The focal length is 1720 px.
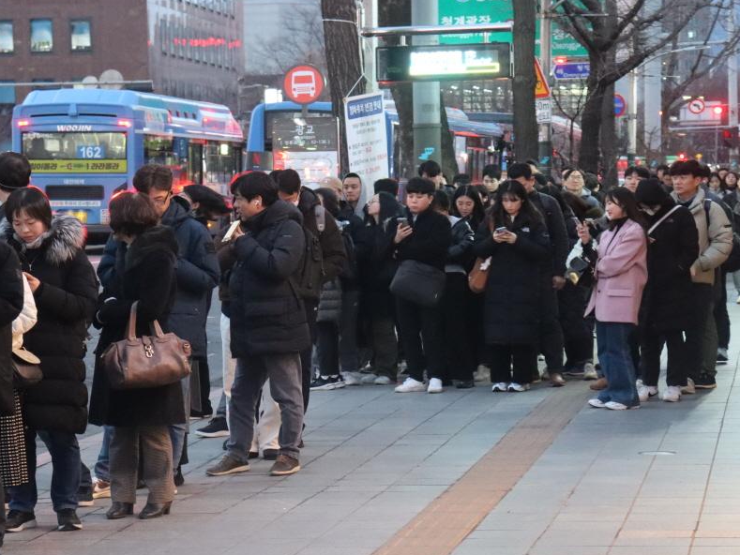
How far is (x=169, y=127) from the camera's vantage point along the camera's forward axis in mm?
38956

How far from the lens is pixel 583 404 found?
12855 millimetres

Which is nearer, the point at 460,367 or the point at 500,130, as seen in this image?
the point at 460,367

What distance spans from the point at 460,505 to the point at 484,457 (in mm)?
1650

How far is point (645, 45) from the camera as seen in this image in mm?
35267

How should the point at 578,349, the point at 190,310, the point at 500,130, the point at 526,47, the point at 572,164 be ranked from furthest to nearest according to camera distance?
the point at 500,130 → the point at 572,164 → the point at 526,47 → the point at 578,349 → the point at 190,310

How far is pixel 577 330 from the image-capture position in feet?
48.7

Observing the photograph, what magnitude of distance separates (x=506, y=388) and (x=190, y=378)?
462 centimetres

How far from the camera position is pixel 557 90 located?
1494 inches

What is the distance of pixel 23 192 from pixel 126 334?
0.91 metres

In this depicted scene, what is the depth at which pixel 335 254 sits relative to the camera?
11.8m

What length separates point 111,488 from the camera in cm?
877

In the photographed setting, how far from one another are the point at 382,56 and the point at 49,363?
11.8 m

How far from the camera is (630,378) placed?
1244cm

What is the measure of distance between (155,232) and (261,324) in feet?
4.41

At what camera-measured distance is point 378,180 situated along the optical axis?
53.1ft

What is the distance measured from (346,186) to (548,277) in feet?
7.35

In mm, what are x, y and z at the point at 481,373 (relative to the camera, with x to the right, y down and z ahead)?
(988, 851, 15222)

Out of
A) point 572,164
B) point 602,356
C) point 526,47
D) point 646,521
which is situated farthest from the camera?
point 572,164

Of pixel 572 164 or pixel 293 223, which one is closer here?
pixel 293 223

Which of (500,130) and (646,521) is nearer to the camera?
(646,521)

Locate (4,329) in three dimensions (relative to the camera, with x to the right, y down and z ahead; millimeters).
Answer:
(-1552, 221, 7241)

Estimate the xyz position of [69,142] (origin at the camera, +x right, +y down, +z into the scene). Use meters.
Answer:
(-6.42, -2.88, 36.61)
